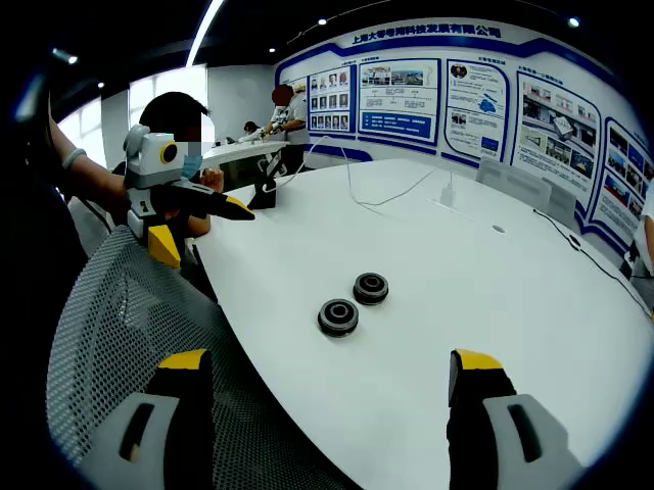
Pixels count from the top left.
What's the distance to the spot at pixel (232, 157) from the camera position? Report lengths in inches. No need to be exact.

65 in.

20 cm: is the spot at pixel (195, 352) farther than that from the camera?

No.

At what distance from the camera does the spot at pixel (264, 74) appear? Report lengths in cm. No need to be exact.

325 cm.

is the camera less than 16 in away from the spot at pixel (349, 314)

Yes.

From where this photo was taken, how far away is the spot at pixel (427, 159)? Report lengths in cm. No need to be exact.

211 cm.

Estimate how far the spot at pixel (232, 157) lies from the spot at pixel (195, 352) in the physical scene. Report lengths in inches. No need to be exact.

78 in.

